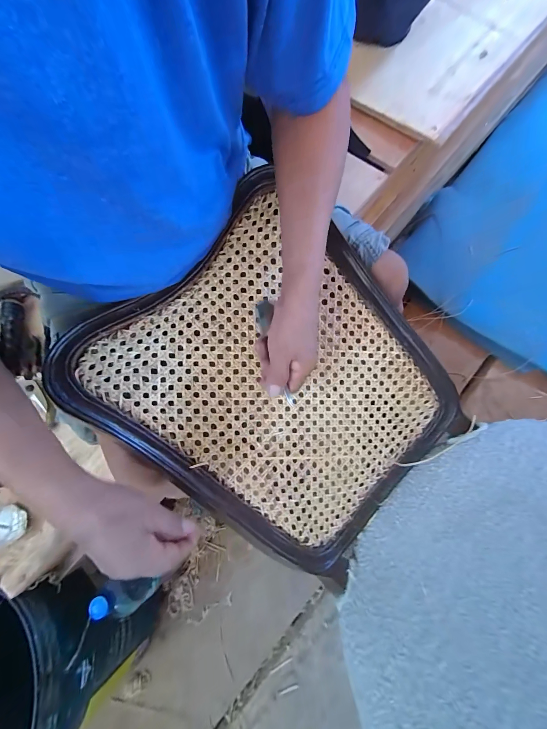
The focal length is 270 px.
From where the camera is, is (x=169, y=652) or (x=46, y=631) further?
(x=169, y=652)

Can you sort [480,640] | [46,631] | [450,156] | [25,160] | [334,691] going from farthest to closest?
[450,156], [334,691], [46,631], [480,640], [25,160]

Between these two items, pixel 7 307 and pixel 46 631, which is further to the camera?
pixel 7 307

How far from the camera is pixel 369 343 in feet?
1.289

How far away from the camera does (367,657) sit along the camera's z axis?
0.308 meters

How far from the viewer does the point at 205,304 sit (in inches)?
14.27

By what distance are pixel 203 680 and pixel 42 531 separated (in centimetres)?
53.2

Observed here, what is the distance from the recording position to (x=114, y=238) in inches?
9.51

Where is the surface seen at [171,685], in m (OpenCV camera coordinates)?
(-0.226, 0.713, 0.599)

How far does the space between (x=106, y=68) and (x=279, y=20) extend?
146mm

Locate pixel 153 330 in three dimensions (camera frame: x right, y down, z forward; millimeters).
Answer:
(-155, -43, 346)

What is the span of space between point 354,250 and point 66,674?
0.731 meters

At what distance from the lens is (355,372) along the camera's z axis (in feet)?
1.312

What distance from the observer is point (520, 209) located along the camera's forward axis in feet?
3.168

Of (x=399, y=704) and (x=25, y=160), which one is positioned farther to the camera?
(x=399, y=704)

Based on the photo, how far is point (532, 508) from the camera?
288 mm

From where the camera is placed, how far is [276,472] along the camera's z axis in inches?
14.80

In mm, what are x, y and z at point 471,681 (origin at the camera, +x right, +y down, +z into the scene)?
(174, 279, 237)

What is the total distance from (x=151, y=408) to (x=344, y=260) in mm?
322

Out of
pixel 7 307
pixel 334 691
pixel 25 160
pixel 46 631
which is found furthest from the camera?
pixel 334 691

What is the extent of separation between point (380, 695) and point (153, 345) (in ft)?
1.504

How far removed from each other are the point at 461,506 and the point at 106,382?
0.461m

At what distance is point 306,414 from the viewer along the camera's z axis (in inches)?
15.40
